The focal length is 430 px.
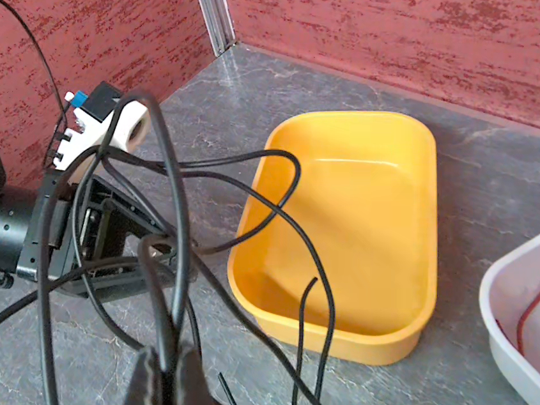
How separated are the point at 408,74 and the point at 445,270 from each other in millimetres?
278

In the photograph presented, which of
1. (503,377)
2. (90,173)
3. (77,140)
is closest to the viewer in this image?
(90,173)

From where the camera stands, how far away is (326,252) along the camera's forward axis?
486mm

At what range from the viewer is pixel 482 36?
527 mm

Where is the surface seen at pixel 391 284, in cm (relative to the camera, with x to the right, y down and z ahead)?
(10.3, 6.6, 45.4)

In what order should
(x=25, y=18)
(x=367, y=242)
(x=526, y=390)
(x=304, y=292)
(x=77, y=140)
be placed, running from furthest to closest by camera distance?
(x=25, y=18) → (x=367, y=242) → (x=304, y=292) → (x=526, y=390) → (x=77, y=140)

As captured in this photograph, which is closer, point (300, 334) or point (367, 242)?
point (300, 334)

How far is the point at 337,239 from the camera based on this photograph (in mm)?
493

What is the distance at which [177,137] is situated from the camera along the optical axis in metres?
0.65

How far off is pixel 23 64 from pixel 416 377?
0.59 metres

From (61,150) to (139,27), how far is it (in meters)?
0.49

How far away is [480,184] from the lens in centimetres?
51.2

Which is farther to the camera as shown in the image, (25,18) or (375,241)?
(25,18)

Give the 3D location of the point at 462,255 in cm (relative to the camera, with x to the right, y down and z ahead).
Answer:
(16.7, 3.9, 46.8)

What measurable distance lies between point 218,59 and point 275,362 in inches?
20.44

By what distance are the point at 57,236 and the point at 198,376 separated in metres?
0.19

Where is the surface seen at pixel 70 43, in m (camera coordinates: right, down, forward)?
(-0.315, -0.235, 0.613)

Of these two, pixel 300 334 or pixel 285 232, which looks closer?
pixel 300 334

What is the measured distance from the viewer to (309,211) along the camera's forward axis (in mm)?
519

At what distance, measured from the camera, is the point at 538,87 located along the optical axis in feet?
1.75

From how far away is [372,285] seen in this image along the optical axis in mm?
455

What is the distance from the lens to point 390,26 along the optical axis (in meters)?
0.59

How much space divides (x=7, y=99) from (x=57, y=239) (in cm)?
46.0
